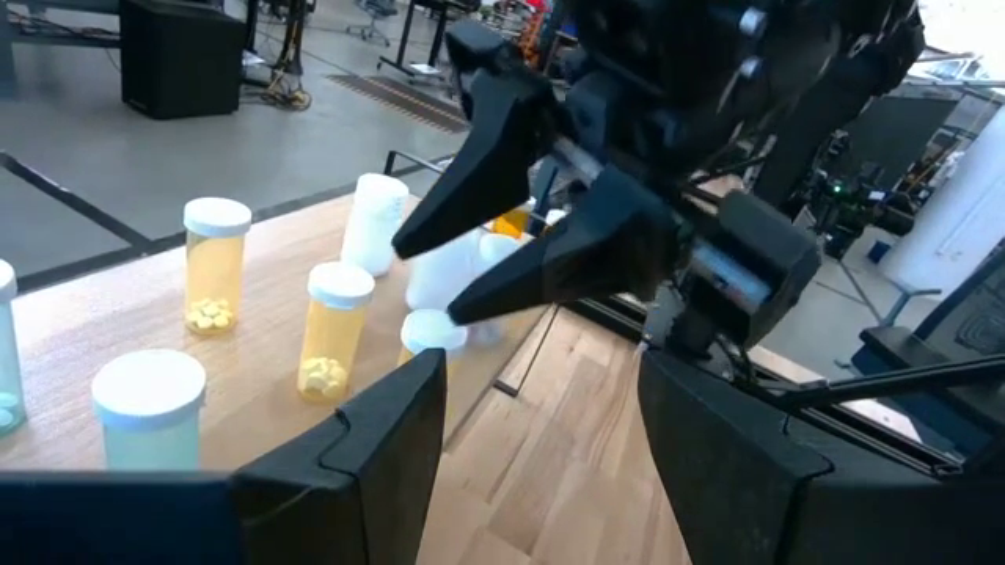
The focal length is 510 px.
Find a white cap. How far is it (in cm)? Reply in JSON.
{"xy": [148, 386], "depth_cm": 13.8}
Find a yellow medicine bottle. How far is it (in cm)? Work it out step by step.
Position in the image: (431, 331)
Edge pixels: (400, 333), (462, 348)
Apparent size = sqrt((462 - 400)^2 + (348 - 333)^2) = 64 px
Real size: about 2.6 cm
Depth = focal length * real size / apparent size = 510 * 2.6 / 64 = 20.7 cm
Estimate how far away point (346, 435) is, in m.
0.068
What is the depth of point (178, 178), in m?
2.317
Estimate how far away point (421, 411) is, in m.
0.082
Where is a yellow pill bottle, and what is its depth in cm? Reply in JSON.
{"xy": [339, 283], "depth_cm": 21.1}
